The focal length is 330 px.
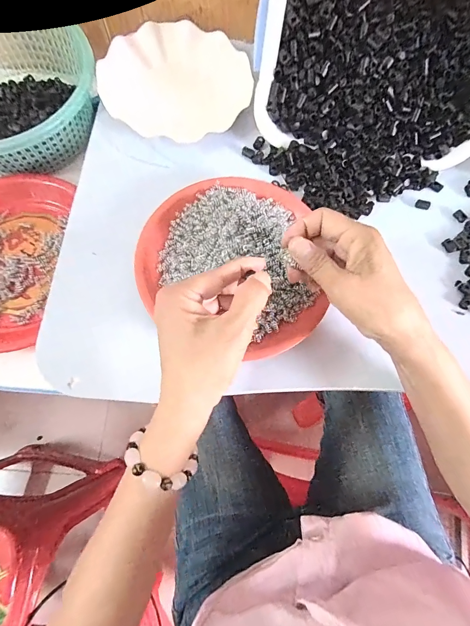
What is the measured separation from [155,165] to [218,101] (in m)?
0.114

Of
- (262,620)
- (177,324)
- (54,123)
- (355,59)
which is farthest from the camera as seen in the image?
(54,123)

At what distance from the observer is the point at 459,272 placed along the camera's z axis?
36.5 centimetres

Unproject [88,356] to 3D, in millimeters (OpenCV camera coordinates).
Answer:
(-144, 43, 324)

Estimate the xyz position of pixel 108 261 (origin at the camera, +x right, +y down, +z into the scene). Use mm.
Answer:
(-136, -55, 354)

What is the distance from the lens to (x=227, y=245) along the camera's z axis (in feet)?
1.074

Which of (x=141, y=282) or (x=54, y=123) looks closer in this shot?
(x=141, y=282)

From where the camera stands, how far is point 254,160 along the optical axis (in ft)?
1.303

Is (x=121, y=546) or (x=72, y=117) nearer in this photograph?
(x=121, y=546)

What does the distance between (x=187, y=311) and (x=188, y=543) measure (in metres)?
0.337

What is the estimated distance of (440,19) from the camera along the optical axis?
0.321 m

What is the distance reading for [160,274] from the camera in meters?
0.332

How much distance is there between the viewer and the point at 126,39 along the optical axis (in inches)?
16.04

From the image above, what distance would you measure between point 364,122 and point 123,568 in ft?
1.527

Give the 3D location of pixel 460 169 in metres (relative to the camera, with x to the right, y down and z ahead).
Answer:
(0.277, -0.176, 0.405)

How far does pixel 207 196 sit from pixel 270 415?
722 millimetres

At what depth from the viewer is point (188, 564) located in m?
0.392

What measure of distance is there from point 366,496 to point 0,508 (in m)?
0.543

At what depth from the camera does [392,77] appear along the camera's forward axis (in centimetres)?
34.3

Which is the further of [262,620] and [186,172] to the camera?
[186,172]

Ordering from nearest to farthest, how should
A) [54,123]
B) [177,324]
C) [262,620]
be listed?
[177,324]
[262,620]
[54,123]

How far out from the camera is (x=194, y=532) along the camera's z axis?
0.408 metres

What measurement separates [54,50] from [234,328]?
1.675 ft
